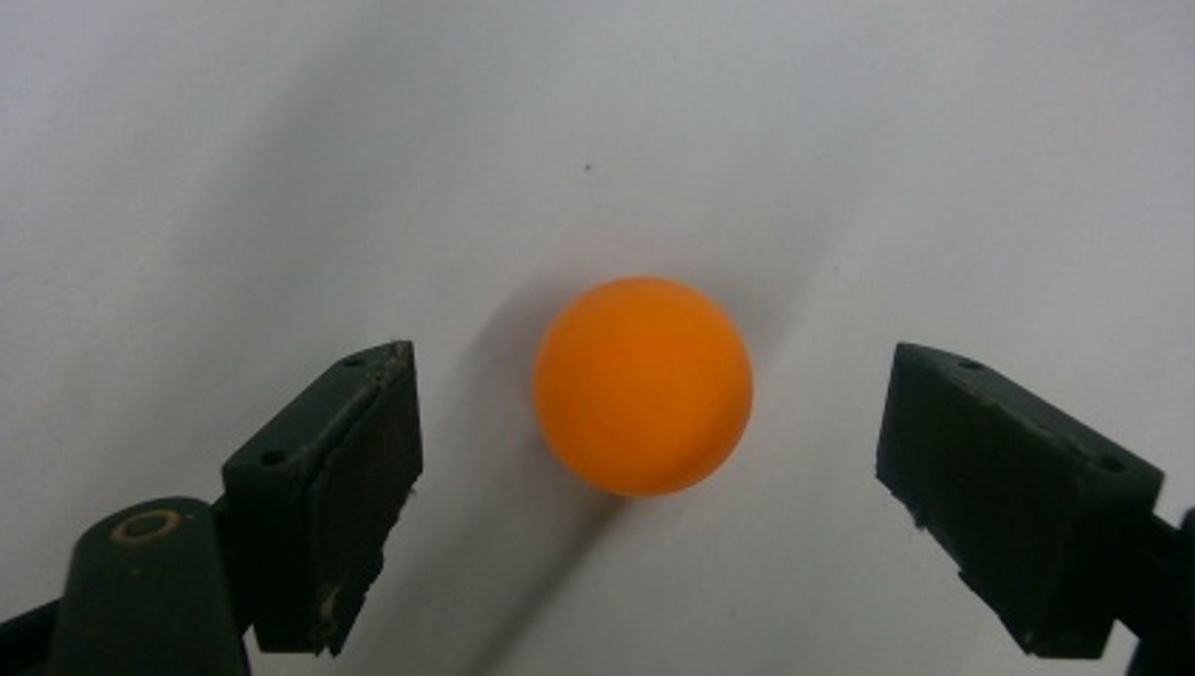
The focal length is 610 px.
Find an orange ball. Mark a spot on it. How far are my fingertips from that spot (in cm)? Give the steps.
Where the fingertips would meet: pixel (649, 379), depth ≈ 11.4 cm
Orange ball: pixel (644, 384), depth ≈ 10.2 cm
Forward = object depth - fingertip depth = 10.2 - 11.4 = -1.2 cm
Right of the fingertips ≈ -0.2 cm
Down from the fingertips ≈ 0.0 cm
Straight-line distance = √(forward² + right² + down²) = √((-1.2)² + (-0.2)² + 0.0²) = 1.2 cm
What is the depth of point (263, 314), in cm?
13.6
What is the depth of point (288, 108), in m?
0.136
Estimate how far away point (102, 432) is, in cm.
13.5
